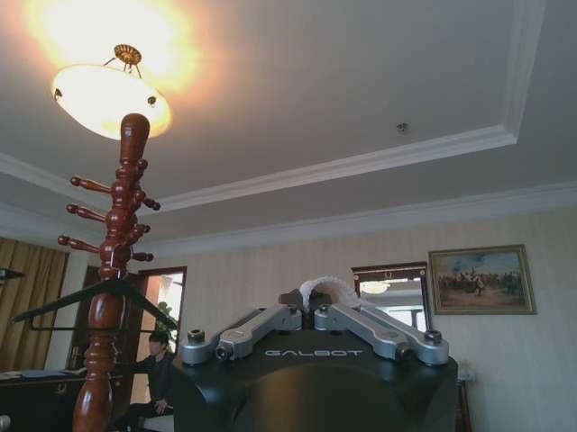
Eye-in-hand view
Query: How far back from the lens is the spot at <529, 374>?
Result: Around 285.9 cm.
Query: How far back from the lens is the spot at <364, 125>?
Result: Around 257.8 cm.
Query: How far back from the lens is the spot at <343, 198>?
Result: Around 355.6 cm.
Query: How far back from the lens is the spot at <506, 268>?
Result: Around 316.3 cm.
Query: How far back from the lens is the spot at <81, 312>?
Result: Around 457.9 cm.
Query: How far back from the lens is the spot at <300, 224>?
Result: Around 428.5 cm.
